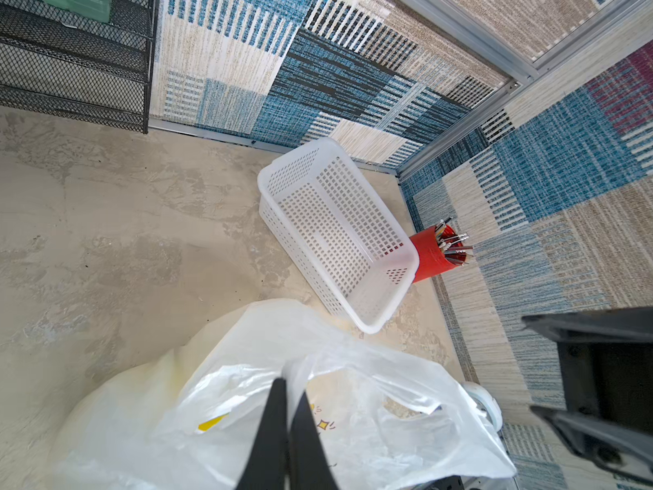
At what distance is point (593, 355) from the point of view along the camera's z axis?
226 mm

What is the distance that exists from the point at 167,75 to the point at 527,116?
0.82 m

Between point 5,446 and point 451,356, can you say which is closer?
point 5,446

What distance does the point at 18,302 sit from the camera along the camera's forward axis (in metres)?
0.31

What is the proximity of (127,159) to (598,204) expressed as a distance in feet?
3.09

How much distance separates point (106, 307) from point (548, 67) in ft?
3.27

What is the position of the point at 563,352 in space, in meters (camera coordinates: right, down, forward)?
(0.180, 0.077, 0.238)

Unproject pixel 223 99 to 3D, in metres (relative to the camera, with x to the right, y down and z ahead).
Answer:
(-0.218, -0.286, 0.546)

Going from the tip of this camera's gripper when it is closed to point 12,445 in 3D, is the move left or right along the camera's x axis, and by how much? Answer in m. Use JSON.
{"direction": "left", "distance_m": 0.347}

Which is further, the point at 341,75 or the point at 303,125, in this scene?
the point at 303,125

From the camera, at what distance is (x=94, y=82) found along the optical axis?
40.3 cm

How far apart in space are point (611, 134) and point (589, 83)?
11.3cm

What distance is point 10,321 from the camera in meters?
0.30

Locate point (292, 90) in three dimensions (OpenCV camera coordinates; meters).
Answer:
(-0.077, -0.313, 0.579)

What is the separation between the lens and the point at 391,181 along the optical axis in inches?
38.47

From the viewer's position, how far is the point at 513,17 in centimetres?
56.8

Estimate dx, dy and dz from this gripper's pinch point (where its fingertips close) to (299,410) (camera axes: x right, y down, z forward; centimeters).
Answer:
(0.4, -0.4, -1.8)

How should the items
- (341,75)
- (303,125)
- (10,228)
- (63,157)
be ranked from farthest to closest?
(303,125) → (341,75) → (63,157) → (10,228)

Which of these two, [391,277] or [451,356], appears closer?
[391,277]

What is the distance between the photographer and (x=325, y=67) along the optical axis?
55.4cm

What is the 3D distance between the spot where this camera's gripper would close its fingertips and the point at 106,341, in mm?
405

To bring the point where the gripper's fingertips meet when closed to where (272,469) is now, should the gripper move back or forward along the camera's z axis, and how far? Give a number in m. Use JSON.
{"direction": "back", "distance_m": 0.035}

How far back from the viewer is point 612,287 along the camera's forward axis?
0.63 meters

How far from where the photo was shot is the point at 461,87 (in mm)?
719

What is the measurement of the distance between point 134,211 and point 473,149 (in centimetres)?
86.6

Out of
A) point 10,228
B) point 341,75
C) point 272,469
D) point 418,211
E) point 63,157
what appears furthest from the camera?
point 418,211

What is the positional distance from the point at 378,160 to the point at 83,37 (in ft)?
2.51
